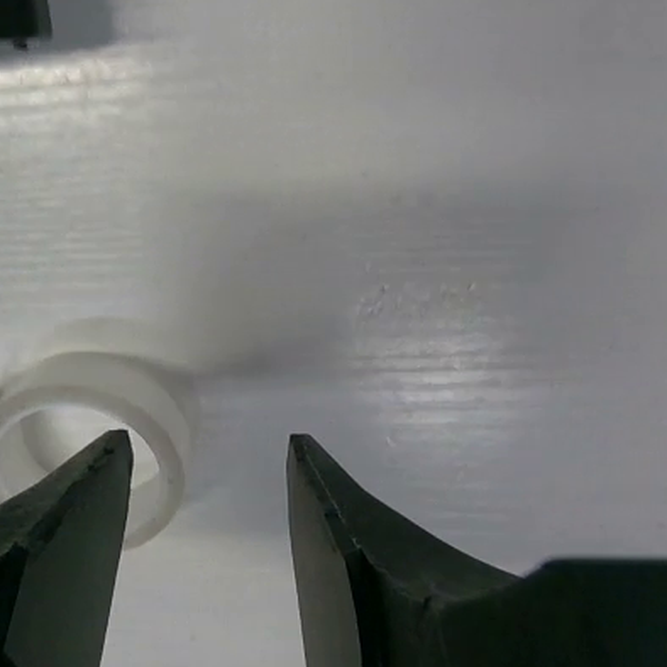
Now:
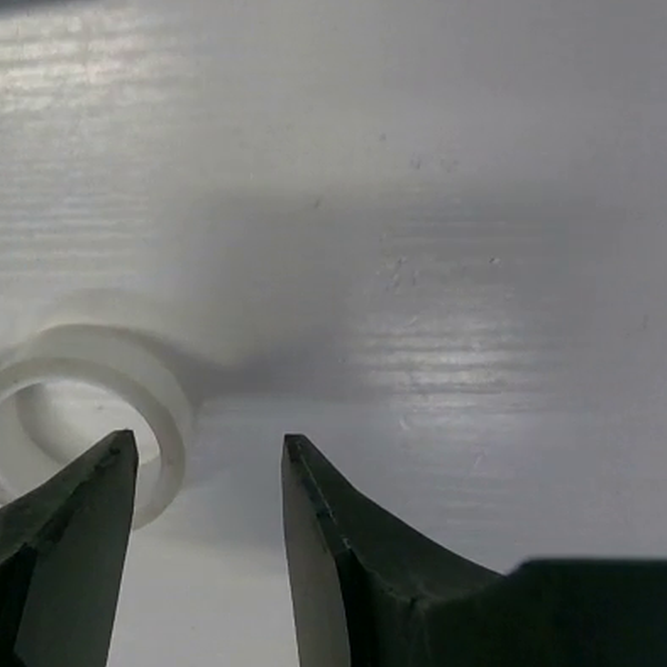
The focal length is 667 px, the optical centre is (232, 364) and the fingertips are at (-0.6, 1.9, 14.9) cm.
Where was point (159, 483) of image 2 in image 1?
[160, 500]
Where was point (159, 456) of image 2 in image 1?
[160, 474]
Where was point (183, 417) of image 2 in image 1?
[182, 439]
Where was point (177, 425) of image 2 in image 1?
[176, 447]
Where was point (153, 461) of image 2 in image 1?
[153, 479]
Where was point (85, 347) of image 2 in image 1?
[88, 374]
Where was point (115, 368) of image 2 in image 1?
[117, 394]
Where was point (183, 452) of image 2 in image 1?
[183, 472]
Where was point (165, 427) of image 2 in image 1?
[164, 449]
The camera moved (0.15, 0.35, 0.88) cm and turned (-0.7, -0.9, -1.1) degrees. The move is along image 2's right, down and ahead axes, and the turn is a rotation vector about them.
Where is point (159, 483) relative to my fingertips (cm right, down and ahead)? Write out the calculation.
Same point in image 1: (160, 500)
Lens distortion: small
Without the rotation = (160, 500) rotated by (0.7, 0.9, 1.1) degrees = (168, 490)
Parallax in x = 168 − 159 = 9 px, too small to triangulate
Depth ≈ 15.6 cm
Right of the camera = (x − centre x) × depth ÷ focal length = (159 − 232) × 15.6 ÷ 667 = -1.7 cm
Down from the camera = (y − centre y) × depth ÷ focal length = (483 − 364) × 15.6 ÷ 667 = 2.8 cm
From the fingertips = (right, down, depth) − fingertips = (-1.7, 2.8, 15.6) − (-0.6, 1.9, 14.9) = (-1.1, 0.9, 0.7) cm
Between the fingers? maybe
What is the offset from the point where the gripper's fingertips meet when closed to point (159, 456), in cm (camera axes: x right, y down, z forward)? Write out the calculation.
Same point in image 1: (160, 474)
Lens distortion: small, but the parallax is too slight for a reliable depth
Depth ≈ 15.4 cm
Right of the camera = (x − centre x) × depth ÷ focal length = (159 − 232) × 15.4 ÷ 667 = -1.7 cm
Down from the camera = (y − centre y) × depth ÷ focal length = (456 − 364) × 15.4 ÷ 667 = 2.1 cm
From the fingertips = (right, down, depth) − fingertips = (-1.7, 2.1, 15.4) − (-0.6, 1.9, 14.9) = (-1.1, 0.2, 0.5) cm
Between the fingers? yes
